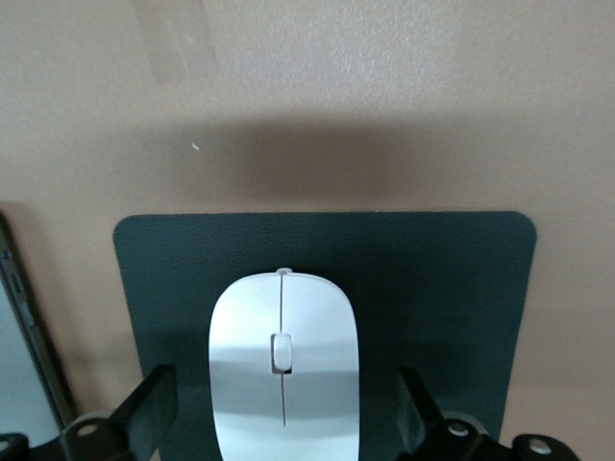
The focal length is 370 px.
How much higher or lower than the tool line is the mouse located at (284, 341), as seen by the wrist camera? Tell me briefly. Roughly 2.4 centimetres up.
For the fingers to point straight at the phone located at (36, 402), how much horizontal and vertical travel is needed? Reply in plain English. 11.1 centimetres to the left and 1.2 centimetres down to line up with the phone located at (36, 402).
